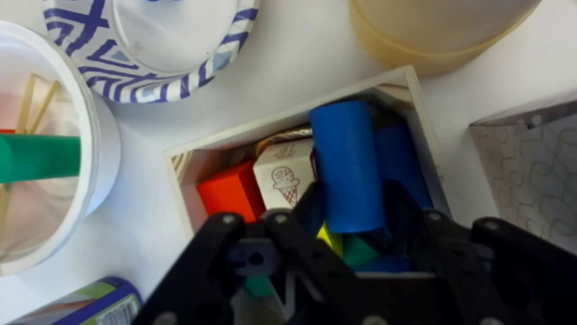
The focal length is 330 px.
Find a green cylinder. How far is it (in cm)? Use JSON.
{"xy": [38, 157], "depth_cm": 20.2}
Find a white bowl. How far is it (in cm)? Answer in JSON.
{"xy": [52, 203], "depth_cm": 25.3}
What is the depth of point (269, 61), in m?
0.223
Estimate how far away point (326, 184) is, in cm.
16.3
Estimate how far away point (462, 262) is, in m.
0.093
